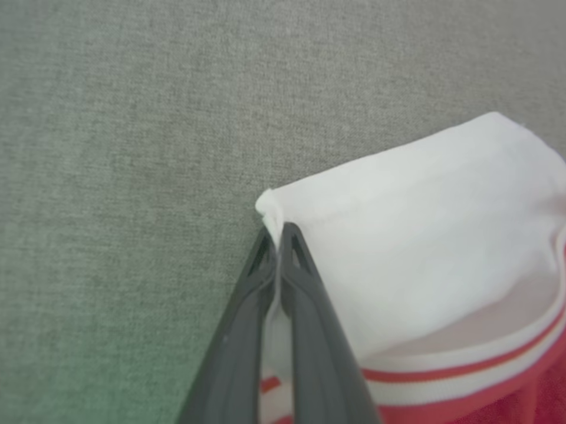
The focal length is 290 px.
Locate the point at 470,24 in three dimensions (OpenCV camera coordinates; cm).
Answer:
(10.1, -10.1, 15.5)

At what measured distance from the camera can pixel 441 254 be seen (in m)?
0.107

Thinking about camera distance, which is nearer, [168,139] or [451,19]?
[168,139]

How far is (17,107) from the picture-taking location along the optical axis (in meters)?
0.090

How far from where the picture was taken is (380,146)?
0.118 meters

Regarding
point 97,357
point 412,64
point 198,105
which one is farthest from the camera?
point 412,64

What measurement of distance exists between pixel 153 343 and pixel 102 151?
64 mm

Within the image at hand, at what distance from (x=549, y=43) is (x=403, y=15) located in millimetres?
105

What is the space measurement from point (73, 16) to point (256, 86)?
0.071 metres

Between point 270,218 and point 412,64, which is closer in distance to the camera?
point 270,218

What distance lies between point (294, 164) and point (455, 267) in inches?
2.76

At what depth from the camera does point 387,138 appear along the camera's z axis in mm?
120

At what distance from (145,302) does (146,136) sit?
0.182ft

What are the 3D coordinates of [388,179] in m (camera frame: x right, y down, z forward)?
(0.042, -0.013, 0.115)

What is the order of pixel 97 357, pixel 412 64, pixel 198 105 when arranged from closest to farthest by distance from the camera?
pixel 97 357, pixel 198 105, pixel 412 64

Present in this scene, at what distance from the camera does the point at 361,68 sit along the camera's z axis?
126 millimetres

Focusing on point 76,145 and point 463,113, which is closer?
point 76,145

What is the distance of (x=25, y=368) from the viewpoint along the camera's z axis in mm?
77

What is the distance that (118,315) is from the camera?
3.33 inches

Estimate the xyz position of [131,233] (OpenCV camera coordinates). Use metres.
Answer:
(-0.049, 0.007, 0.090)

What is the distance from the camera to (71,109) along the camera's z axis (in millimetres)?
94

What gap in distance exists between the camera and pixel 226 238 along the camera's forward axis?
0.315 ft
